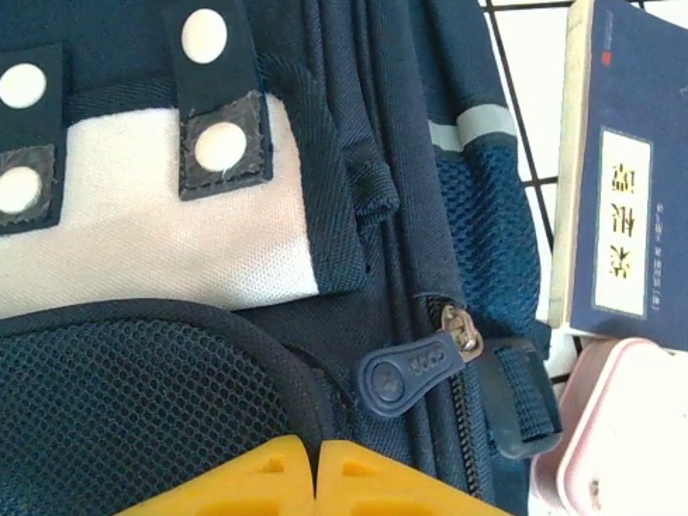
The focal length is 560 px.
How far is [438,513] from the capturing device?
0.226 ft

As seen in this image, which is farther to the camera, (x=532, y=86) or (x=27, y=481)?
(x=532, y=86)

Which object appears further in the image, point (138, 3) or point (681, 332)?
point (681, 332)

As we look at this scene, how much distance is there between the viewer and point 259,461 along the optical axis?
8.1 cm

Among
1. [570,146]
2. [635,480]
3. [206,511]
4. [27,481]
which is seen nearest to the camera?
[206,511]

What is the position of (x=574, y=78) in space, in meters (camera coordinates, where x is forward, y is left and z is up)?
(0.312, -0.126, 0.098)

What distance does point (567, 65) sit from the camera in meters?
0.32

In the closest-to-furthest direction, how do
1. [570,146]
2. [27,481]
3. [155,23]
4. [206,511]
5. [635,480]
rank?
[206,511] < [27,481] < [155,23] < [635,480] < [570,146]

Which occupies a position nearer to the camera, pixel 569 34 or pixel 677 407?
pixel 677 407

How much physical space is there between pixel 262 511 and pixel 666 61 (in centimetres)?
34.8

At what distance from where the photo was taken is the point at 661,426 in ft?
0.84

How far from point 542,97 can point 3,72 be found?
0.26m

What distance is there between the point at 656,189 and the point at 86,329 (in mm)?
295

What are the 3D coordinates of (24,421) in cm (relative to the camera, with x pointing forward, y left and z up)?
(11.6, 7.0, -3.6)

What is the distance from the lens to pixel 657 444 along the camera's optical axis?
10.02 inches

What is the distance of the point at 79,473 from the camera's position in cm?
11.3

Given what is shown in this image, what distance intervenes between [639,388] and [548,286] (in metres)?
0.06

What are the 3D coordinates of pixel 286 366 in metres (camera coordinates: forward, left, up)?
(0.105, 0.011, -0.021)

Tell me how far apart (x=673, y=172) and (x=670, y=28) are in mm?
87

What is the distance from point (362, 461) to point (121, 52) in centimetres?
15.9

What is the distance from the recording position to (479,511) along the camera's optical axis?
69 mm

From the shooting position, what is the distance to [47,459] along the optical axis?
0.375 feet

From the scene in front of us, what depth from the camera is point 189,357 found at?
0.11 metres
